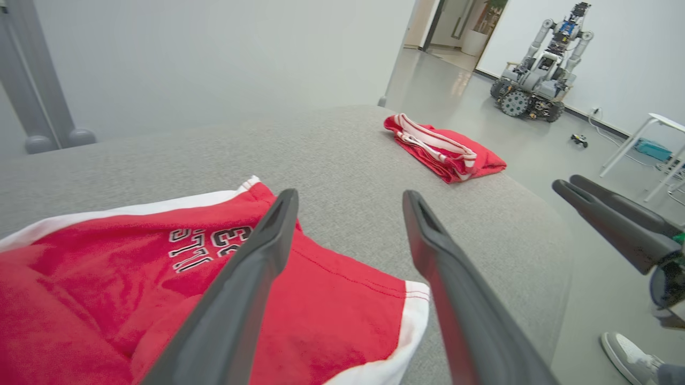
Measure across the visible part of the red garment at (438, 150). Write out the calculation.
Real span ≈ 19.5 cm
Edges: (385, 122), (485, 175)
Span in pixels = √((485 − 385)² + (175 − 122)²) = 113 px
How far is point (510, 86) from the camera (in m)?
2.380
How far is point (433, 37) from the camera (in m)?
3.853
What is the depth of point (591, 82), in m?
2.658
